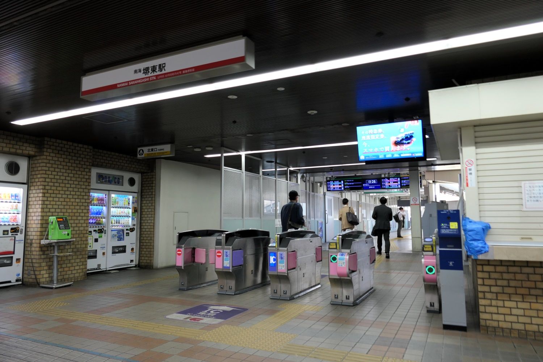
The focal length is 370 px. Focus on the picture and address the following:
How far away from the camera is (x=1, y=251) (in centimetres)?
799

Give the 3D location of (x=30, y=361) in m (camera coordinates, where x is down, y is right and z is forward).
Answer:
(1.86, -2.48, 3.78)

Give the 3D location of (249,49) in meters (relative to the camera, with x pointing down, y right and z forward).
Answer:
(-1.40, -0.23, 3.90)

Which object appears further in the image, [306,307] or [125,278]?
[125,278]

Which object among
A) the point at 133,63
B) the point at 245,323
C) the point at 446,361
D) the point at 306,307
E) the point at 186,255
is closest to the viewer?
the point at 446,361

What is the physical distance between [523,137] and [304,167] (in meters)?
9.65

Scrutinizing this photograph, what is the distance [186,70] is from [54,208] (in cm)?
656

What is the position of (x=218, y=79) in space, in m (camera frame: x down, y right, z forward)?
(-1.44, -0.75, 5.22)

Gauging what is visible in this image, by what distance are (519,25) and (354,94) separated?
2.48 metres

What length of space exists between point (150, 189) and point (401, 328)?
8.85 m

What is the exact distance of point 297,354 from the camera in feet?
12.8

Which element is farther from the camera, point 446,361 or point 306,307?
point 306,307

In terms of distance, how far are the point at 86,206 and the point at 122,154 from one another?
201cm

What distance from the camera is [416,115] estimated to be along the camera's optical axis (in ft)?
24.1

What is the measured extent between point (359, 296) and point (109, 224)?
738cm

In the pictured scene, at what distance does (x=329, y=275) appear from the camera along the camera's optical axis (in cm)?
608

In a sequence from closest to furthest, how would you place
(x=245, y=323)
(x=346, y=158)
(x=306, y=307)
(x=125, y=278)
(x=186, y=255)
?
(x=245, y=323)
(x=306, y=307)
(x=186, y=255)
(x=125, y=278)
(x=346, y=158)

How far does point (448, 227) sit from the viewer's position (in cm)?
469

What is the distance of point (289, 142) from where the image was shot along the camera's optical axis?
9.55 metres

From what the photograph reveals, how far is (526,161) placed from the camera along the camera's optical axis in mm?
4594

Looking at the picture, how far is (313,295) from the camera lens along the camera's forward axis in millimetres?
6938

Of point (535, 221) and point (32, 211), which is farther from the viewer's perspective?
point (32, 211)

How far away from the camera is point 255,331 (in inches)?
186
